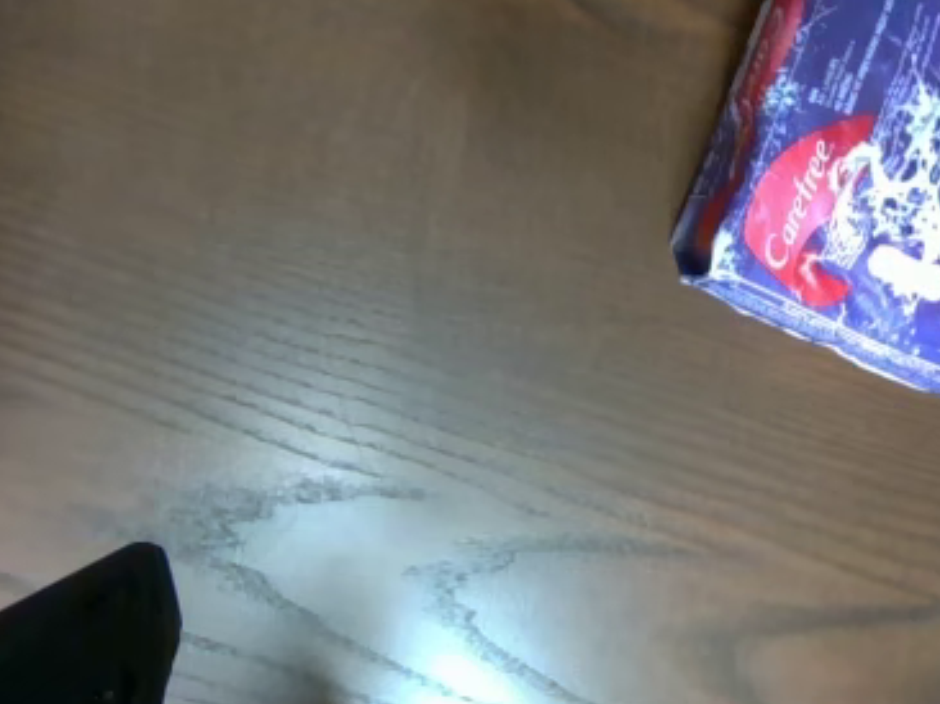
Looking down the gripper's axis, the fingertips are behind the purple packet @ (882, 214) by 7 in.
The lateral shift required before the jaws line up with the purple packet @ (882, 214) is 4 in right.
